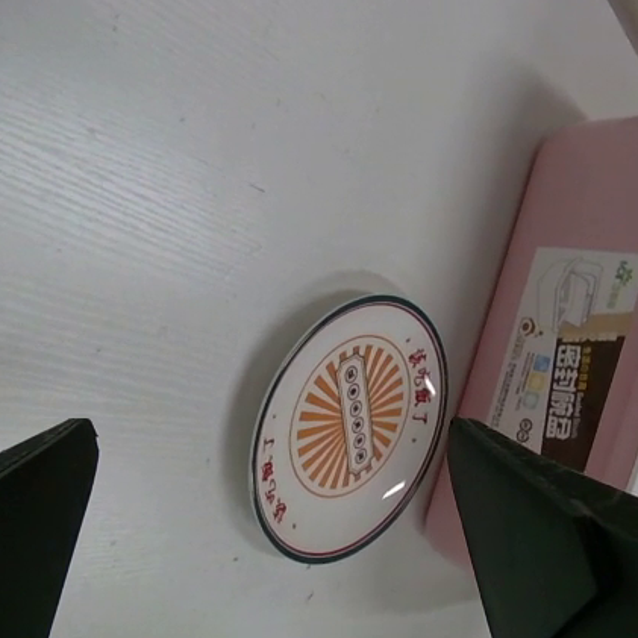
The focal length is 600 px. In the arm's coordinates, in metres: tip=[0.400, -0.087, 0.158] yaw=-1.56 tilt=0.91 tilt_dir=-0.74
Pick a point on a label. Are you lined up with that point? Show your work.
Label: at (570, 328)
Going straight down, the gripper lands at: (59, 338)
Offset right in the image ≈ 0.325 m
Offset up in the image ≈ -0.032 m
Image right, in the arm's axes = (cos(yaw), sin(yaw)) = (cos(-1.56), sin(-1.56)) = (0.011, -1.000)
Image up, in the arm's axes = (-sin(yaw), cos(yaw)) = (1.000, 0.011)
Move = offset right × image right + offset up × image up = 0.325 × (0.011, -1.000) + (-0.032) × (1.000, 0.011) = (-0.028, -0.325) m
Goal = tip + move = (0.400, -0.087) + (-0.028, -0.325) = (0.372, -0.412) m
Distance to move = √((-0.028)² + (-0.325)²) = 0.326 m
Lined up (within 0.02 m)? 0.326 ≥ 0.02, so no
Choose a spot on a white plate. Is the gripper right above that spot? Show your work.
White plate: at (352, 417)
Going straight down, the gripper lands at: (59, 338)
Offset right in the image ≈ 0.182 m
Offset up in the image ≈ -0.082 m
Image right, in the arm's axes = (cos(yaw), sin(yaw)) = (cos(-1.56), sin(-1.56)) = (0.011, -1.000)
Image up, in the arm's axes = (-sin(yaw), cos(yaw)) = (1.000, 0.011)
Move = offset right × image right + offset up × image up = 0.182 × (0.011, -1.000) + (-0.082) × (1.000, 0.011) = (-0.080, -0.183) m
Goal = tip + move = (0.400, -0.087) + (-0.080, -0.183) = (0.320, -0.270) m
Distance to move = √((-0.080)² + (-0.183)²) = 0.200 m
Lined up (within 0.02 m)? 0.200 ≥ 0.02, so no
